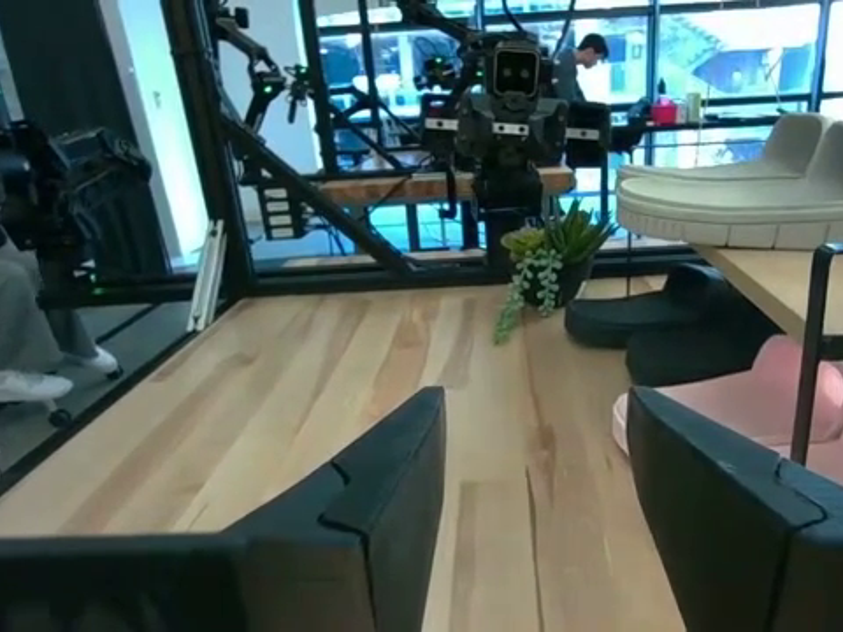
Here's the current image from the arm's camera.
**Question:** Relative to my fingertips, how far to the side is the pink slide at pixel column 747, row 401?
a: right: 17.1 centimeters b: left: 17.1 centimeters
**Answer:** a

**Question:** How far forward is the pink slide at pixel column 747, row 401, measured from the fingertips along where the gripper points?
a: 52.3 centimeters b: 27.0 centimeters
**Answer:** b

